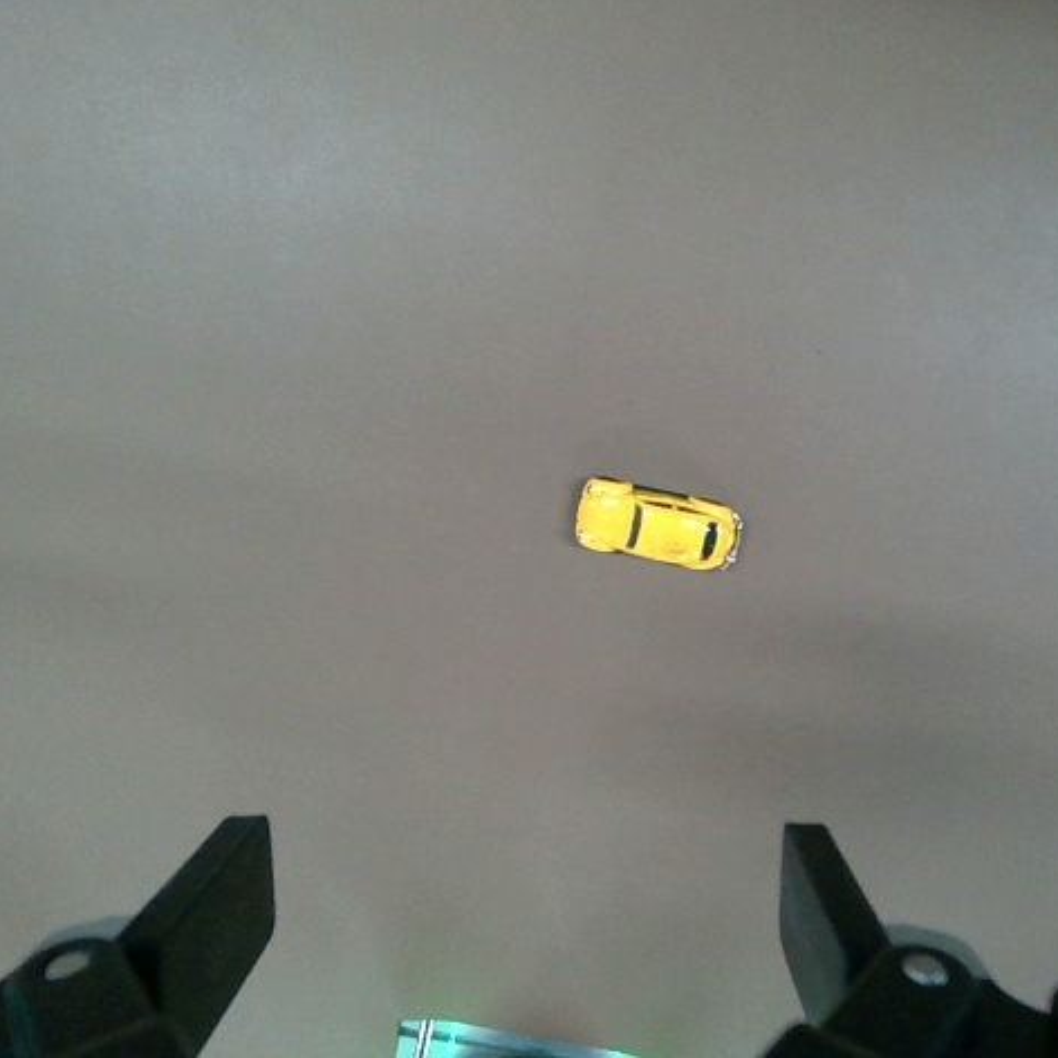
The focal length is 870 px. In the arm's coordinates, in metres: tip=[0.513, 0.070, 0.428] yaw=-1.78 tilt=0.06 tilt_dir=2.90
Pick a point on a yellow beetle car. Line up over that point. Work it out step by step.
Yellow beetle car: pixel (624, 518)
Where the gripper would land: (571, 499)
Error right in the image ≈ 0.034 m
Error up in the image ≈ -0.008 m
Image right, in the arm's axes = (cos(yaw), sin(yaw)) = (cos(-1.78), sin(-1.78)) = (-0.208, -0.978)
Image up, in the arm's axes = (-sin(yaw), cos(yaw)) = (0.978, -0.208)
Move = error right × image right + error up × image up = 0.034 × (-0.208, -0.978) + (-0.008) × (0.978, -0.208) = (-0.015, -0.032) m
New position = tip + move = (0.513, 0.070) + (-0.015, -0.032) = (0.498, 0.038) m
Length of the move = √((-0.015)² + (-0.032)²) = 0.035 m
Lined up to begin with (within 0.02 m)? 0.035 ≥ 0.02, so no
